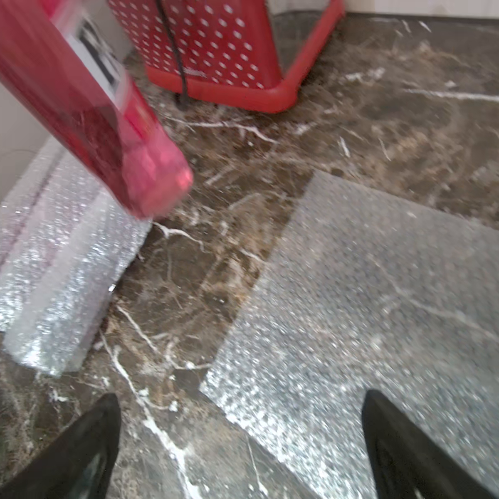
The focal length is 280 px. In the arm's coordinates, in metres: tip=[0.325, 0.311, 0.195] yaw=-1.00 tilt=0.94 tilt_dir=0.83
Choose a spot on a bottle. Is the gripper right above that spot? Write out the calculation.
Bottle: pixel (38, 42)
Going straight down, the gripper lands at: (306, 395)
Error right in the picture ~ -0.075 m
Error up in the picture ~ 0.133 m
Picture right, in the arm's axes = (cos(yaw), sin(yaw)) = (cos(-1.00), sin(-1.00)) = (0.540, -0.841)
Picture up, in the arm's axes = (-sin(yaw), cos(yaw)) = (0.841, 0.540)
Move = error right * picture right + error up * picture up = -0.075 * (0.540, -0.841) + 0.133 * (0.841, 0.540) = (0.071, 0.135) m
Target = tip + move = (0.325, 0.311) + (0.071, 0.135) = (0.396, 0.446) m
Distance to move = sqrt(0.071**2 + 0.135**2) = 0.153 m
Lined up (within 0.02 m)? 0.153 >= 0.02, so no
